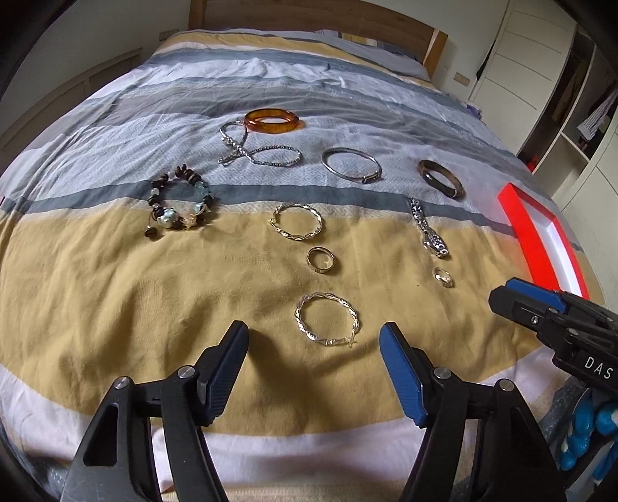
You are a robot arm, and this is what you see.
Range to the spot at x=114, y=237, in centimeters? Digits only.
13.9
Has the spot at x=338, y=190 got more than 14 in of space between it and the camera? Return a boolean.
false
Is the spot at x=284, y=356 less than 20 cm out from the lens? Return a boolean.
true
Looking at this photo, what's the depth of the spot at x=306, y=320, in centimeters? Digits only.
13.6
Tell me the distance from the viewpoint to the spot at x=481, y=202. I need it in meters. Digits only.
0.287
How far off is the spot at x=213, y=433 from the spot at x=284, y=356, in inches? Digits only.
2.5
